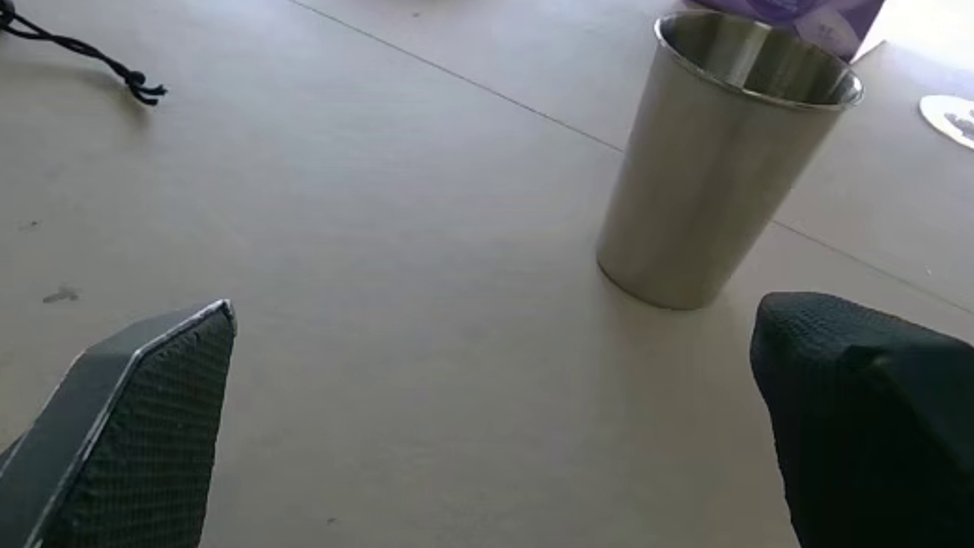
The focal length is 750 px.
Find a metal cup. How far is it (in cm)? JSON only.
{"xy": [741, 101], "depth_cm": 20.0}
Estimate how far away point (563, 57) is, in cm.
38.2
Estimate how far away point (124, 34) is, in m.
0.316
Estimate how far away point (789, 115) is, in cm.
19.9
